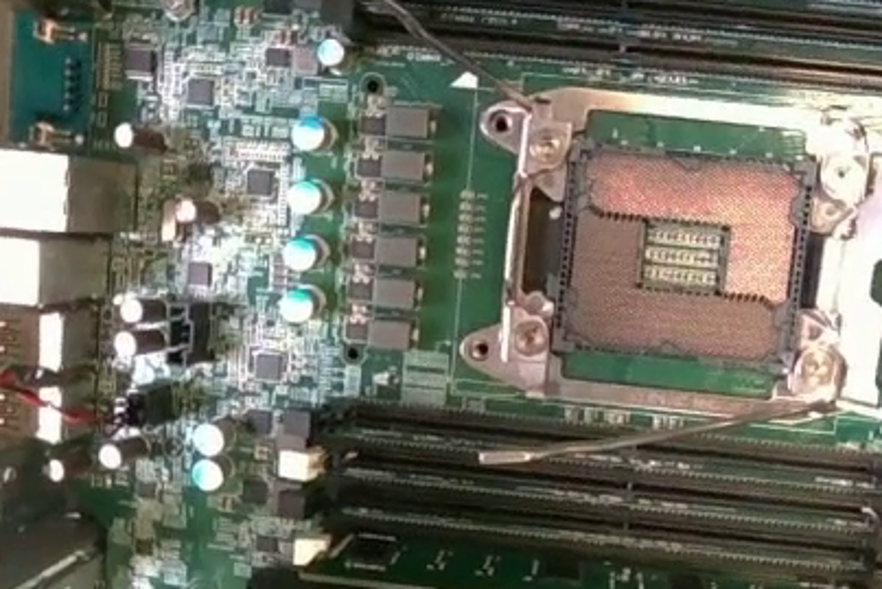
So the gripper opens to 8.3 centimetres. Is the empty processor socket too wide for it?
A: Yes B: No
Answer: B
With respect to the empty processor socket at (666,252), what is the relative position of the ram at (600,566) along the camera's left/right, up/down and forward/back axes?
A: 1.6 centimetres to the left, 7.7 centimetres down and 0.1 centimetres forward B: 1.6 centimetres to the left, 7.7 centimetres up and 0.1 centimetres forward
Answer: A
